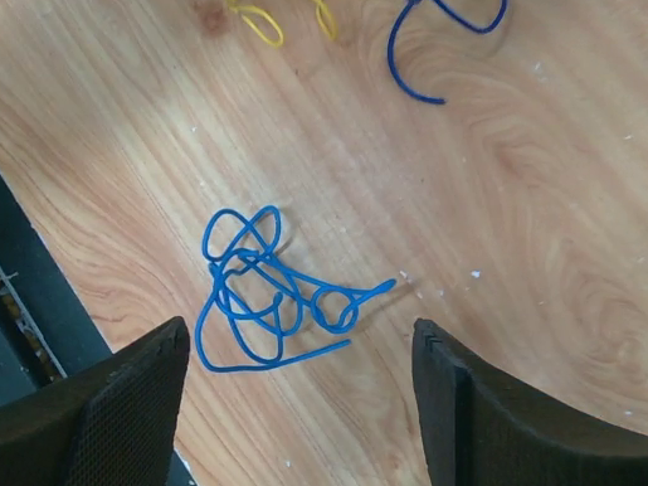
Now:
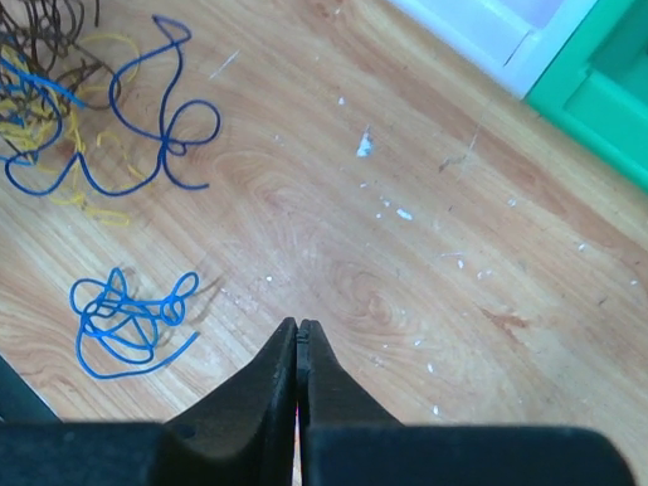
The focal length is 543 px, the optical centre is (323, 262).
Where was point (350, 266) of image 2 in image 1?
[605, 286]
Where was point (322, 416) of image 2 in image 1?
on the gripper
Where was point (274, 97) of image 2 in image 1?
[548, 1]
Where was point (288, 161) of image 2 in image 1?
[547, 107]
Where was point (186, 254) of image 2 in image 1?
[359, 210]
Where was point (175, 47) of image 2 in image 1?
out of view
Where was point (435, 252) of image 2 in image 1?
out of view
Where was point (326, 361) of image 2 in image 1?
on the gripper
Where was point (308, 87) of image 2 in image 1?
out of view
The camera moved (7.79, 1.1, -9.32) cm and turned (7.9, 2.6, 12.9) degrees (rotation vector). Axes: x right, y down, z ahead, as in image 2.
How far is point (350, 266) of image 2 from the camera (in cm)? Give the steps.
Match in image 1: (605, 286)
Lens distortion: small
With the camera's turn undone = (605, 286) rotated by (-7.9, -2.6, -12.9) degrees = (583, 299)
Shift in x = 583 - 350 = 233 px
Pixels from centre = 583 - 323 = 260 px
Depth = (focal length × move right - pixels from centre × move ahead) / shift = (543 × 7.79 - 260 × (-9.32)) / 233 = (4229.97 - (-2423.2)) / 233 = 6653.17 / 233 = 28.6 cm
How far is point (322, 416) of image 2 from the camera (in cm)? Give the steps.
Match in image 1: it moves with the camera, so can't triangulate
Depth ≈ 8.2 cm
